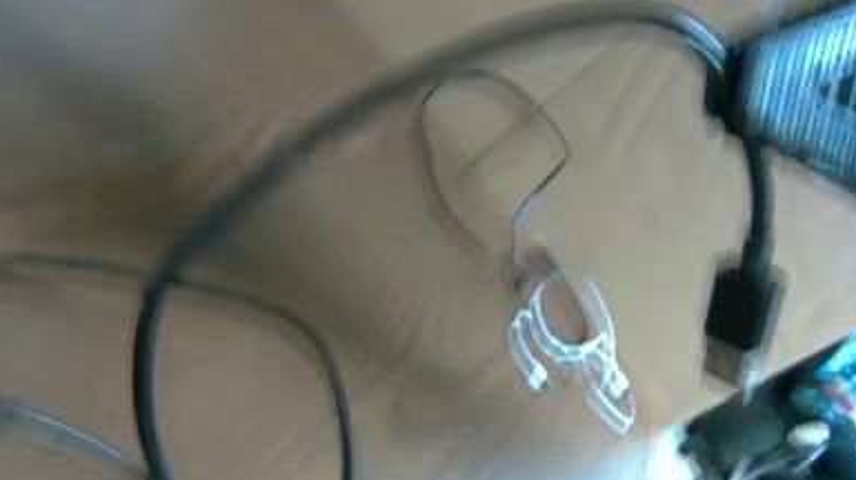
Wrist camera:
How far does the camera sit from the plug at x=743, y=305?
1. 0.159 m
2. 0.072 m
1
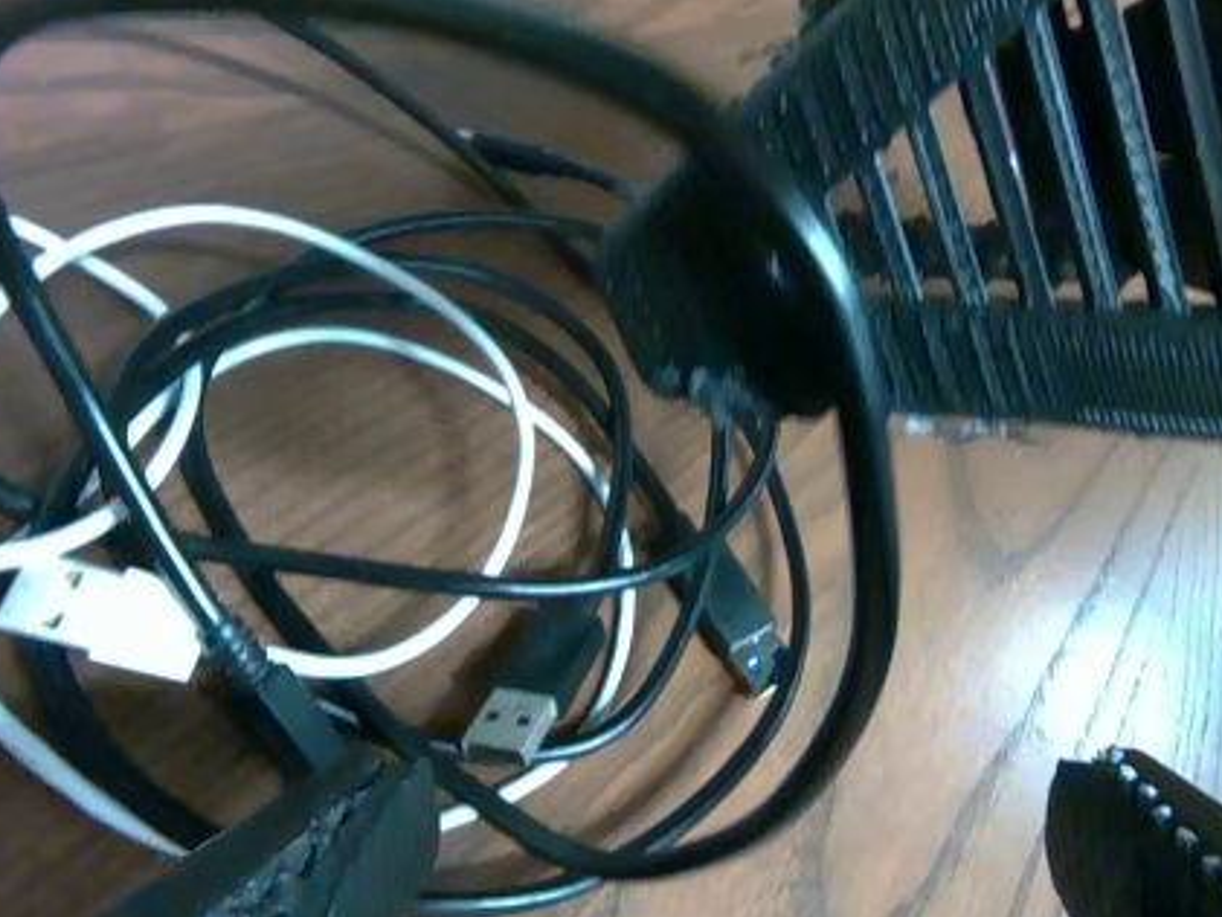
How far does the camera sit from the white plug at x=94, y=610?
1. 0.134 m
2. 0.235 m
1
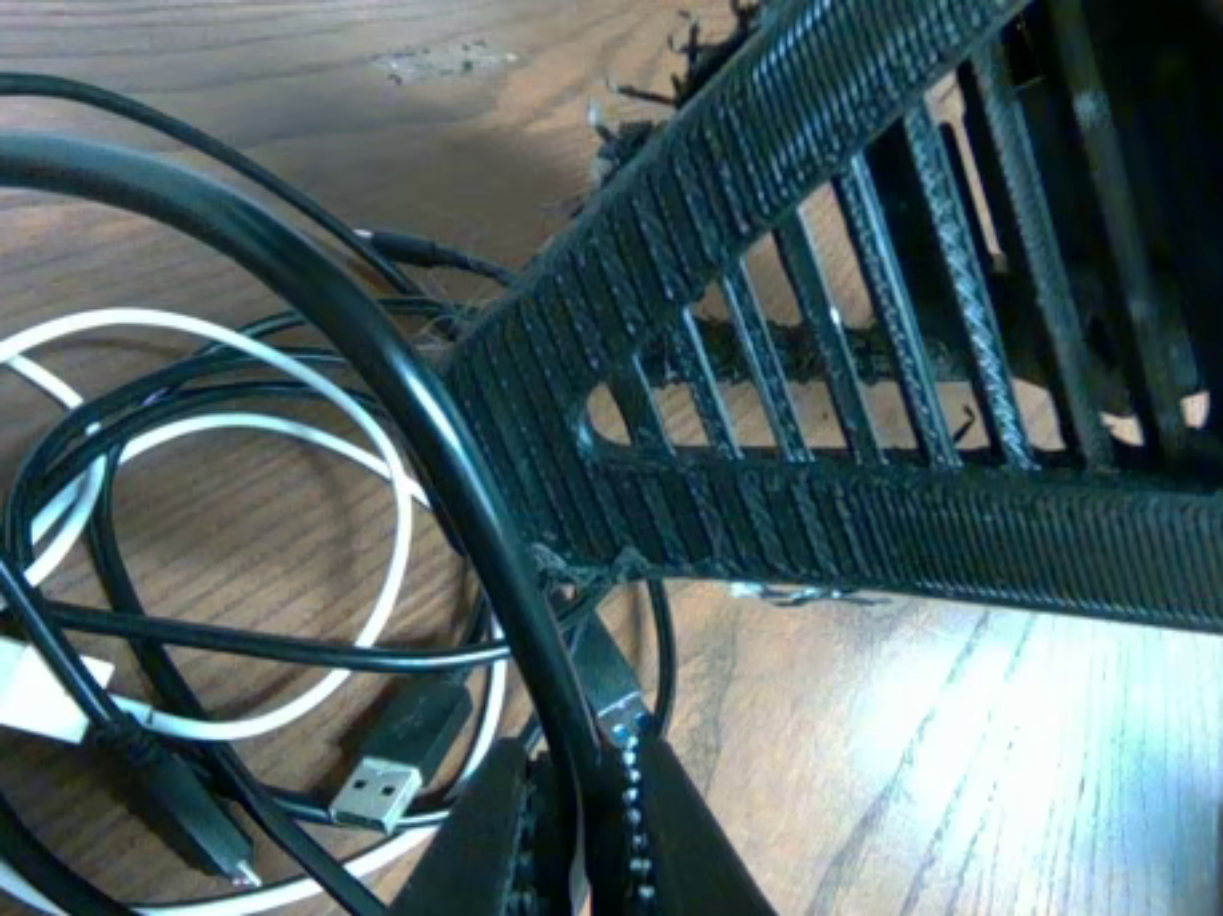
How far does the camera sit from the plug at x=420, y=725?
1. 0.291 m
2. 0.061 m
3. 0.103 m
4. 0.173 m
4
